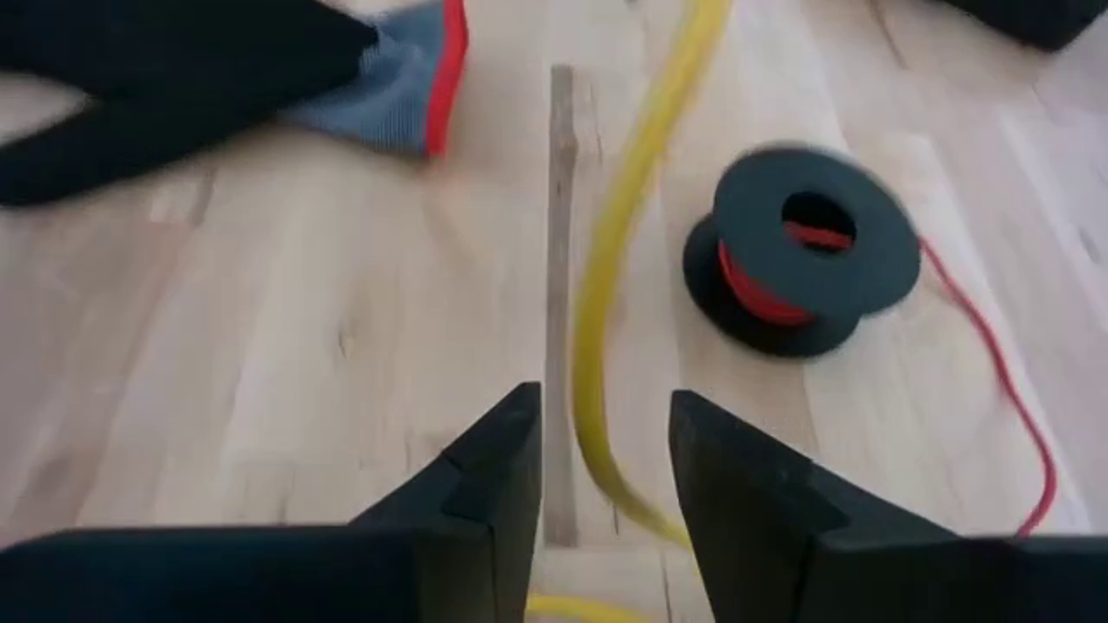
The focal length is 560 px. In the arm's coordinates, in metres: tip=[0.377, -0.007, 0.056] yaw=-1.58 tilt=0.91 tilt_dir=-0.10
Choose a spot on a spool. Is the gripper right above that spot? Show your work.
Spool: at (802, 250)
Where the gripper would land: (570, 485)
Offset right in the picture ≈ 0.066 m
Offset up in the picture ≈ 0.064 m
Picture right, in the arm's axes = (cos(yaw), sin(yaw)) = (cos(-1.58), sin(-1.58)) = (-0.009, -1.000)
Picture up, in the arm's axes = (-sin(yaw), cos(yaw)) = (1.000, -0.009)
Move = offset right * picture right + offset up * picture up = 0.066 * (-0.009, -1.000) + 0.064 * (1.000, -0.009) = (0.063, -0.067) m
New position = tip + move = (0.377, -0.007) + (0.063, -0.067) = (0.440, -0.074) m
Length of the move = sqrt(0.063^2 + (-0.067)^2) = 0.092 m
Lined up (within 0.02 m)? 0.092 >= 0.02, so no
